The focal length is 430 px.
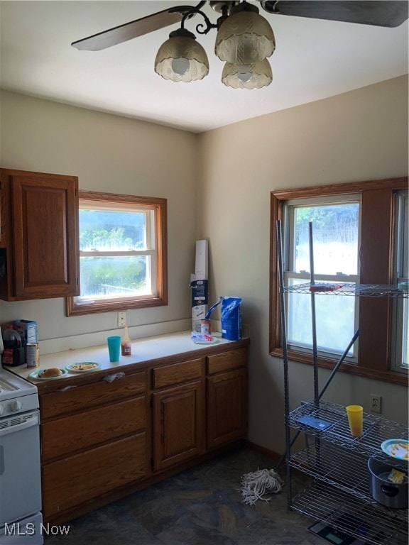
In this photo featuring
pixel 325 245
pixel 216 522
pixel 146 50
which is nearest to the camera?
pixel 146 50

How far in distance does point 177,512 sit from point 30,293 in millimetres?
1551

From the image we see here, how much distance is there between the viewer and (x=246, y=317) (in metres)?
3.35

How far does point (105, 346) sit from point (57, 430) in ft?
2.62

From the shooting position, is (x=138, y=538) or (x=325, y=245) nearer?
(x=138, y=538)

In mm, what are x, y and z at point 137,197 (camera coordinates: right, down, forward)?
(-506, -565, 3252)

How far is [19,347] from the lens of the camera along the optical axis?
101 inches

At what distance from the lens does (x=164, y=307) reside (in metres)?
3.48

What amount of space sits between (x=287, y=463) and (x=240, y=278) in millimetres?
1383

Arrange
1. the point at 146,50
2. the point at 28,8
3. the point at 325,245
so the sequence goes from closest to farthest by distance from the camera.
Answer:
the point at 28,8 → the point at 146,50 → the point at 325,245

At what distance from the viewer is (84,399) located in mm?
2434

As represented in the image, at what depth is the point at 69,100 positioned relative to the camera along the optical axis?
2797mm

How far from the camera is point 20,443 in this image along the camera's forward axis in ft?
7.07

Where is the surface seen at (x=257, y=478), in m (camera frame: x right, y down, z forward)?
(0.34, 1.34, 2.81)

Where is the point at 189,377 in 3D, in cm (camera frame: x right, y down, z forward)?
(-10, 72, 295)

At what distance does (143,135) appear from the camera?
3.29 metres

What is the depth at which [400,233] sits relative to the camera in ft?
8.15

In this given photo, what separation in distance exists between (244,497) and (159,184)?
7.56 feet

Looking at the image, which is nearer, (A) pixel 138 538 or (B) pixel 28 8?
(B) pixel 28 8

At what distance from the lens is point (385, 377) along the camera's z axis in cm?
252

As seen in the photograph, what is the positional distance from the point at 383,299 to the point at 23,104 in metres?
2.49

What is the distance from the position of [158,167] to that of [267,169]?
86 cm
